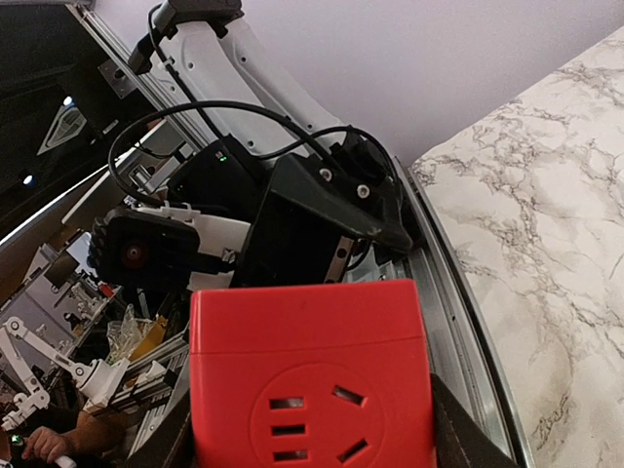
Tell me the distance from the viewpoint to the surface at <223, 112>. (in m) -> approx. 0.28 metres
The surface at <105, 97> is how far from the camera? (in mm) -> approx. 712 millimetres
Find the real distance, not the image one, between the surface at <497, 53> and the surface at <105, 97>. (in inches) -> approx. 36 inches
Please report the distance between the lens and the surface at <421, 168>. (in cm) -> approx. 54 centimetres
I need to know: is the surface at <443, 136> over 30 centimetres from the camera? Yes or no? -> yes
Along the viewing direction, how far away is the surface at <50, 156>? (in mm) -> approx. 3565 millimetres
